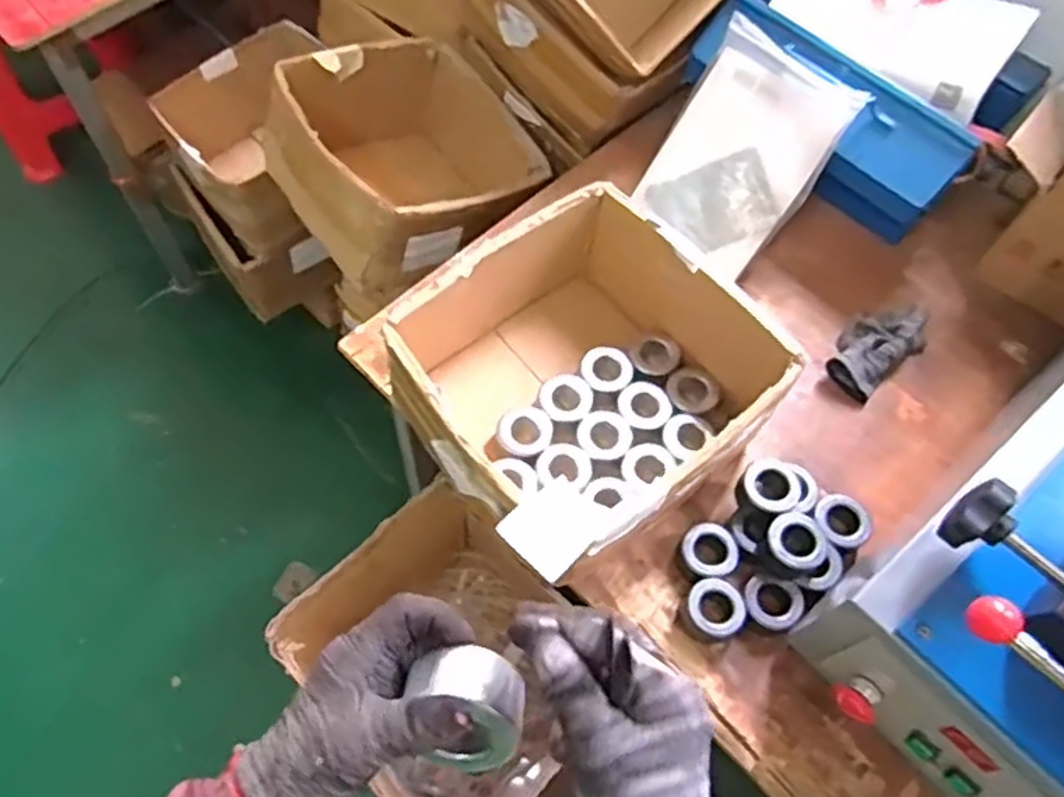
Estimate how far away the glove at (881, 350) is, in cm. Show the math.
Edges: (835, 386), (917, 309)
True span: about 14.0 cm
Span in pixels = sqrt((917 - 835)^2 + (386 - 309)^2) = 112 px
Focal length: about 780 px
Distance from the camera = focal length * true span / span in pixels = 780 * 14.0 / 112 = 97.5 cm
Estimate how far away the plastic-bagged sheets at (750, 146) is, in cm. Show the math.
Edges: (800, 60), (679, 248)
True span: about 27.9 cm
Span in pixels = sqrt((800 - 679)^2 + (248 - 60)^2) = 224 px
Distance from the camera = focal length * true span / span in pixels = 780 * 27.9 / 224 = 97.2 cm
